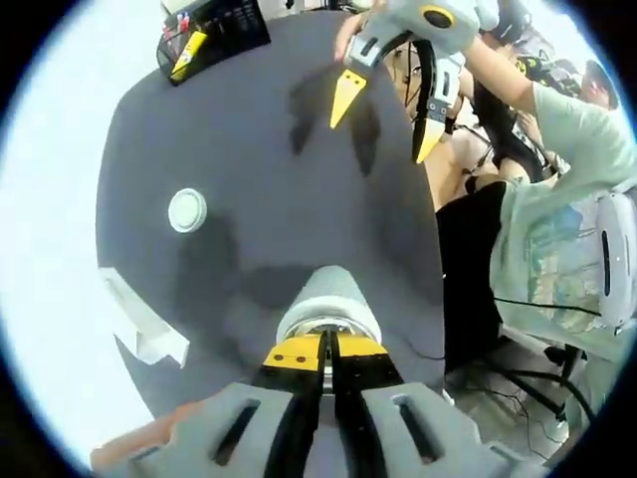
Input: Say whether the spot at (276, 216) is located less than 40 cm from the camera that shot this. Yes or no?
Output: yes
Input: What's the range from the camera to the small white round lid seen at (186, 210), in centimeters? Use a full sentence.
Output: The small white round lid seen at (186, 210) appears at a camera distance of 25.0 cm.
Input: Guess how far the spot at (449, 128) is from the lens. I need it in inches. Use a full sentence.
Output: From the viewpoint of this photo, the spot at (449, 128) is 34.7 in away.
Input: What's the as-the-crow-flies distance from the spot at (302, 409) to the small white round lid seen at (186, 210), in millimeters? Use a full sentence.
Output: Taking depth into account, the spot at (302, 409) and the small white round lid seen at (186, 210) are 287 mm apart.
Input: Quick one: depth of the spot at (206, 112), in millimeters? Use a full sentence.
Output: From the viewpoint of this photo, the spot at (206, 112) is 271 mm away.
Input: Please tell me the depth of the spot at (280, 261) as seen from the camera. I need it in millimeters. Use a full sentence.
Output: The spot at (280, 261) appears at a camera distance of 262 mm.
